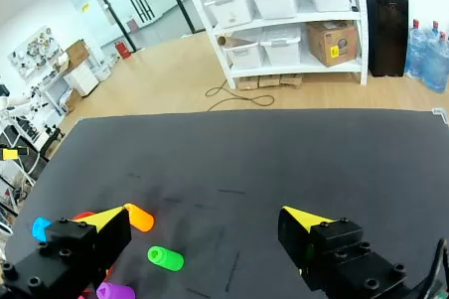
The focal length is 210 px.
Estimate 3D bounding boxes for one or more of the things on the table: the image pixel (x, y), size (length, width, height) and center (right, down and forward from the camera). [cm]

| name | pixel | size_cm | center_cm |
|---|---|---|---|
| green plastic cup | [171, 260] | [3.0, 2.5, 5.3] | [-7.3, 15.2, 25.0] |

